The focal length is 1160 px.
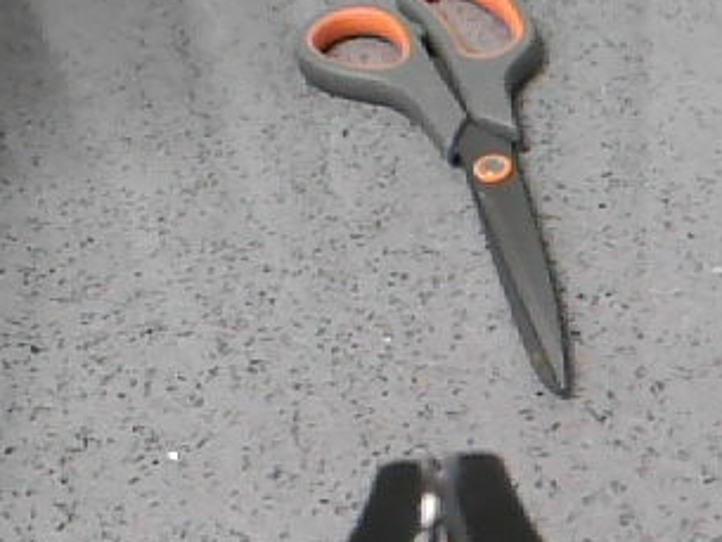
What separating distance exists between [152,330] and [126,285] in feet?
0.071

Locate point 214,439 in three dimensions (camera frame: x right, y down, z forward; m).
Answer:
(-0.035, 0.040, 0.284)

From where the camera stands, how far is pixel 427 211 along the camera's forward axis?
13.17 inches

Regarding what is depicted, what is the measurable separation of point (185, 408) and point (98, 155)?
0.393 feet

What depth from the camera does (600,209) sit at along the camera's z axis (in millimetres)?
324

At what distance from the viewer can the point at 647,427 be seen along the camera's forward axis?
266 mm

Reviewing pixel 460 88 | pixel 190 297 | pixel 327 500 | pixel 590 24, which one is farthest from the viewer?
pixel 590 24

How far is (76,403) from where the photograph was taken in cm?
29.9

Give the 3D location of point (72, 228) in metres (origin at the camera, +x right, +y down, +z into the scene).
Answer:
(-0.086, -0.013, 0.353)

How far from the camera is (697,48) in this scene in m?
0.374

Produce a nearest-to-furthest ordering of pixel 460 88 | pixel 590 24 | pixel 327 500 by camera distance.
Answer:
pixel 327 500 < pixel 460 88 < pixel 590 24

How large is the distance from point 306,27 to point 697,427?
0.205m

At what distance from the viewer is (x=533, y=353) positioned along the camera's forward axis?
28.3cm

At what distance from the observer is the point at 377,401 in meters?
0.285

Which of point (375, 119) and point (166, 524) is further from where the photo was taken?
point (375, 119)

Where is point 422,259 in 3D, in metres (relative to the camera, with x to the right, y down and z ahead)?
(0.017, -0.003, 0.320)

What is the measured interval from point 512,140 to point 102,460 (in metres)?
0.149

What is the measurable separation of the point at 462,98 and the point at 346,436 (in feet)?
0.423

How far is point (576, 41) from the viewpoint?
388mm

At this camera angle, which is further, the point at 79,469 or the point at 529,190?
the point at 529,190

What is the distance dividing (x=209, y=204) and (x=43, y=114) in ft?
0.283

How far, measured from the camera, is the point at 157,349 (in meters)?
0.310

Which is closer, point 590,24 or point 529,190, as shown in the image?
point 529,190
